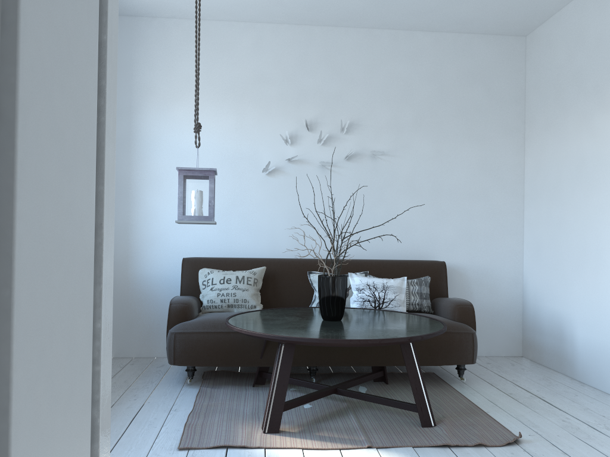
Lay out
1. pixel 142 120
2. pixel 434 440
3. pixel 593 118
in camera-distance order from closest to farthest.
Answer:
pixel 434 440
pixel 593 118
pixel 142 120

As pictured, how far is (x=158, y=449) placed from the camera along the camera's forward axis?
2434mm

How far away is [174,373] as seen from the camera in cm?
382

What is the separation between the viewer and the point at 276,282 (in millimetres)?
4159

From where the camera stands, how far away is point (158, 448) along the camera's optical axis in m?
2.44

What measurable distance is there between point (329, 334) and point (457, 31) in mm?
3183

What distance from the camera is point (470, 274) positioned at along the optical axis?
4.58 m

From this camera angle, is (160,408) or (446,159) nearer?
(160,408)

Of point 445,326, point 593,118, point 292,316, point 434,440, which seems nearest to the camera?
point 434,440

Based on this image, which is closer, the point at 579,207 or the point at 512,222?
the point at 579,207

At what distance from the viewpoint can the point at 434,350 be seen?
3537mm

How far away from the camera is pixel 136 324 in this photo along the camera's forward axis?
4333 mm

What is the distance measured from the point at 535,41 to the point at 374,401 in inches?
133

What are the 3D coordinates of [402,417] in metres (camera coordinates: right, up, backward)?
(0.54, -0.99, -2.93)

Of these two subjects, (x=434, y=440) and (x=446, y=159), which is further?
(x=446, y=159)

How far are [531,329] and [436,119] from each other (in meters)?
1.97

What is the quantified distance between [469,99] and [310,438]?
329cm

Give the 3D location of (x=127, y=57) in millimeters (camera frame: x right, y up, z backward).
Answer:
(-1458, 1489, -4346)

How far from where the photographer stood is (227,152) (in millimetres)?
4411

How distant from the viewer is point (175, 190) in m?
4.37

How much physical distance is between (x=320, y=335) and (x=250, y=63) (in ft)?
8.85

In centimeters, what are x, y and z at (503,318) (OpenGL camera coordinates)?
(173, -70, -460)

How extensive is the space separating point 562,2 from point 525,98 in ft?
2.78
